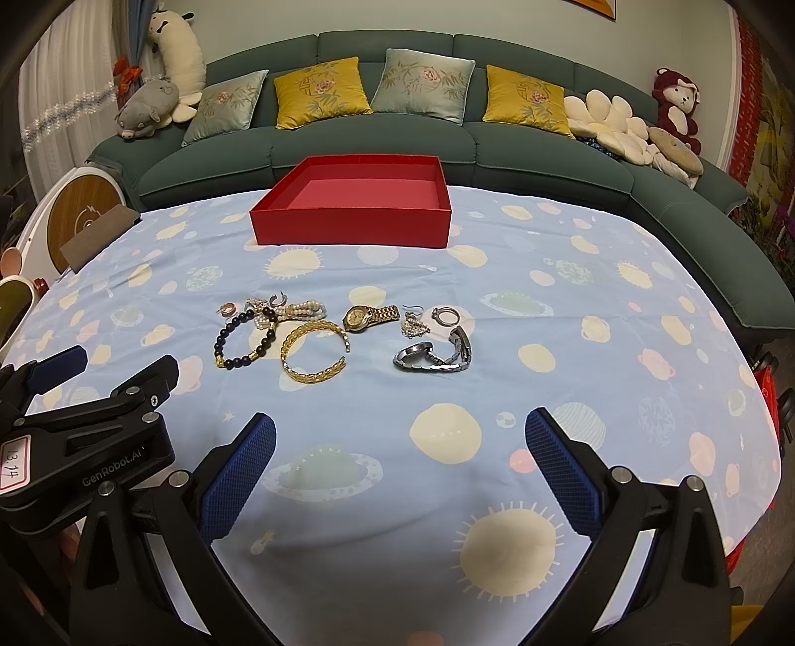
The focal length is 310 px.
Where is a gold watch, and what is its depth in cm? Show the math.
Position in the image: (360, 317)
Endpoints: (343, 322), (396, 306)
Size in the image = √((396 − 343)² + (322 − 306)²) = 55 px
Actual size ≈ 4.9 cm
Depth = focal length × actual size / size in the image = 310 × 4.9 / 55 = 27.6 cm
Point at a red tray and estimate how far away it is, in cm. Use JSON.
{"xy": [332, 198], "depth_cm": 45.4}
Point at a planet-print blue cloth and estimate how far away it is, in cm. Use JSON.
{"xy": [401, 517], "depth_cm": 15.4}
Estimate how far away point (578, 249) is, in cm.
36.7
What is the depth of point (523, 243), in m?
0.369
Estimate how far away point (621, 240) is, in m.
0.406
